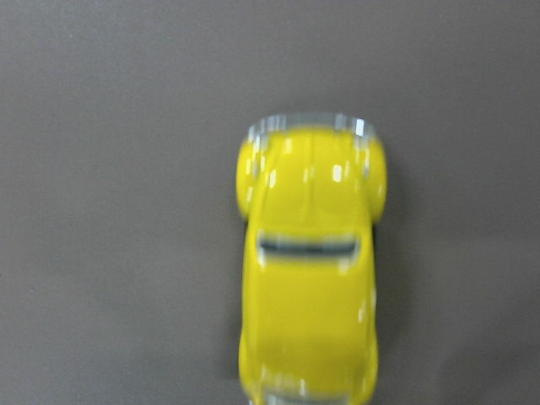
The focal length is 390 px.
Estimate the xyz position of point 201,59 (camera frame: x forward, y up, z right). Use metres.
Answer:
(0.146, 0.054, -0.026)

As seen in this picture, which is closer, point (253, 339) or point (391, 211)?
point (253, 339)

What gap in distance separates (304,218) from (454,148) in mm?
65

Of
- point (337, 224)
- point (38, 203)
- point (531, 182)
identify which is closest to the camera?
point (337, 224)

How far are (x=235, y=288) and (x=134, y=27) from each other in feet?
0.351

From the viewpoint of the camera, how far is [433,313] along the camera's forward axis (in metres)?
0.148

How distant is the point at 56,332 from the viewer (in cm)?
16.6

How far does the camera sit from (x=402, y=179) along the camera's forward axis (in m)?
0.143

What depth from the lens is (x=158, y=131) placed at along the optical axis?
0.495 feet

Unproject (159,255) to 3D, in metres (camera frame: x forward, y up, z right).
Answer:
(0.157, -0.020, -0.044)

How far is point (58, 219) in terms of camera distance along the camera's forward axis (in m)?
0.159

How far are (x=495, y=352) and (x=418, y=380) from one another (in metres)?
0.030

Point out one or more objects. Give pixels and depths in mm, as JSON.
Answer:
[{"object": "car", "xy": [308, 270], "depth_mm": 115}]

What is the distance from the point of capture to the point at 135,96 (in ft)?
0.493

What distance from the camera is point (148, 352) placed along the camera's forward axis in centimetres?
16.2

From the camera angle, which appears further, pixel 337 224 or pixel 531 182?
pixel 531 182

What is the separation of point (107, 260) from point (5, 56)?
3.55 inches

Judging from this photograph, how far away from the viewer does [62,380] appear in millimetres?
168
